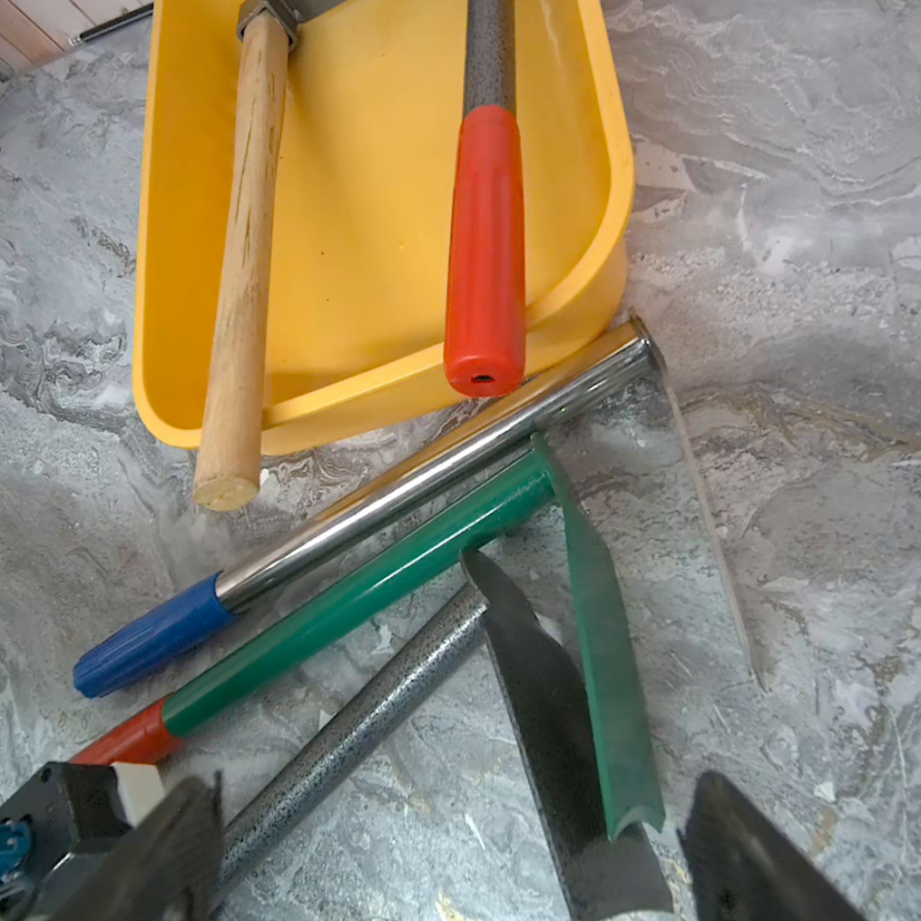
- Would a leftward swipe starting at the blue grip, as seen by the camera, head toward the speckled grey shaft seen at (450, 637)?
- No
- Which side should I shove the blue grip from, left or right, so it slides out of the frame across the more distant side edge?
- Left
